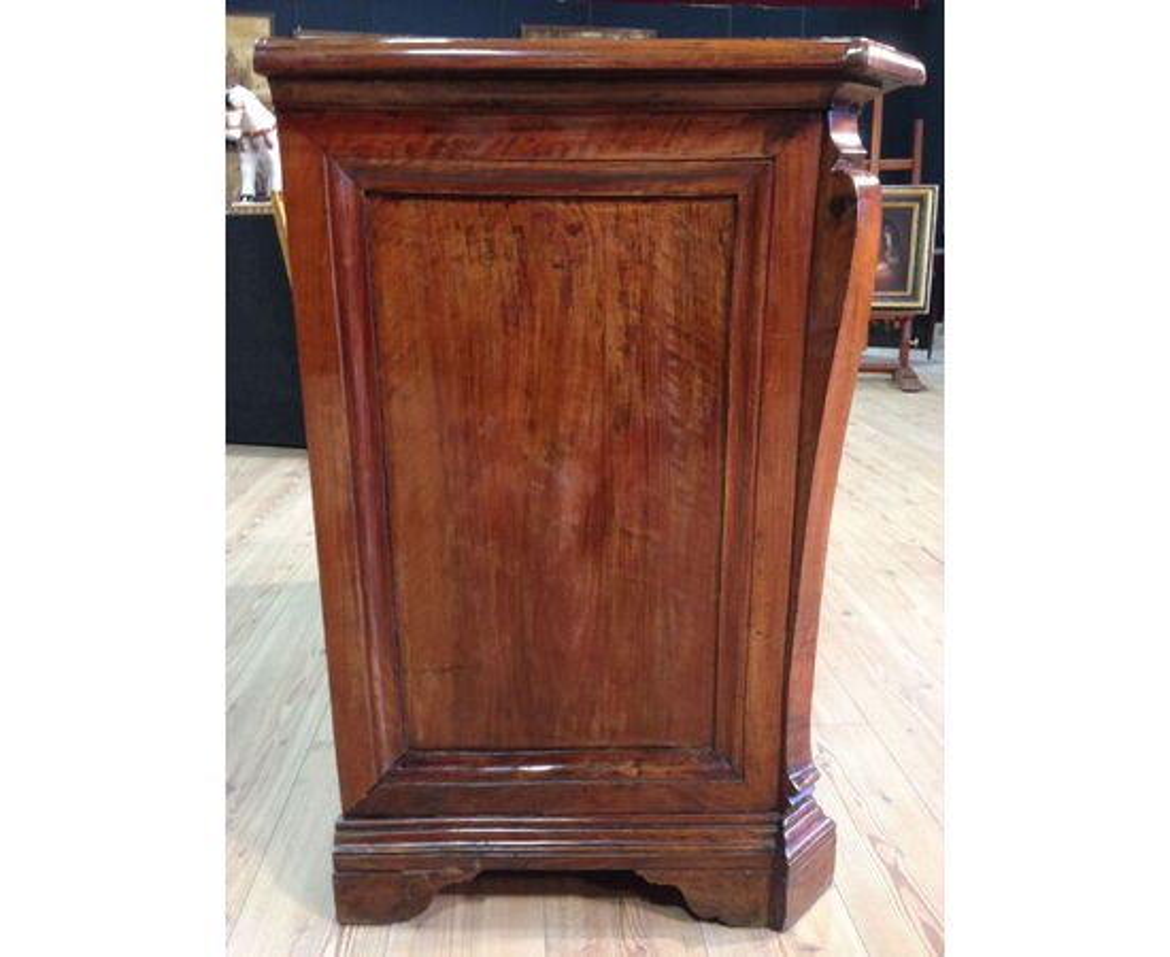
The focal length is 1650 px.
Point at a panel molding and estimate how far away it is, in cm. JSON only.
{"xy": [377, 479], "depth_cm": 180.4}
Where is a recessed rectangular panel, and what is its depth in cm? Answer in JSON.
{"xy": [554, 462], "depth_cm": 180.0}
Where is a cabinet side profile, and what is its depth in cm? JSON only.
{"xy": [575, 447], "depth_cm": 179.6}
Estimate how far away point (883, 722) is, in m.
2.44
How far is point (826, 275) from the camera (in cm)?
171.9
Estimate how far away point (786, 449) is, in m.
1.78
